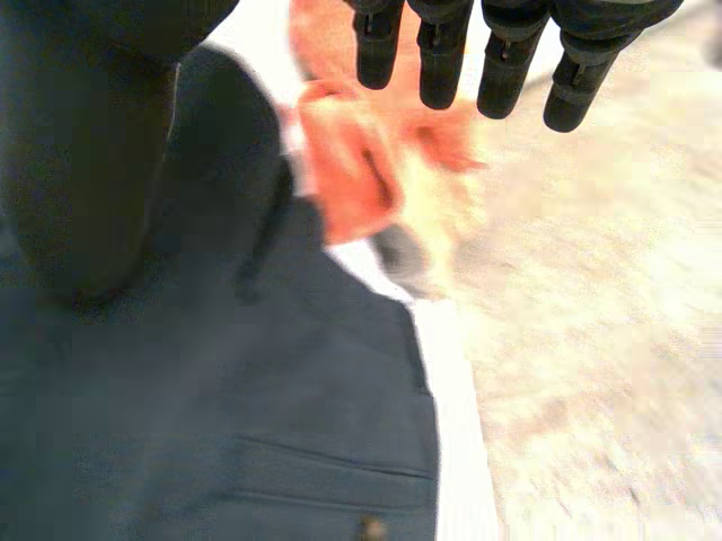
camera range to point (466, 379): 26.4in
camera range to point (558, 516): 21.8in
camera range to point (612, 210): 26.6in
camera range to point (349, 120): 16.5in
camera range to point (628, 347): 23.2in
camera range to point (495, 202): 31.0in
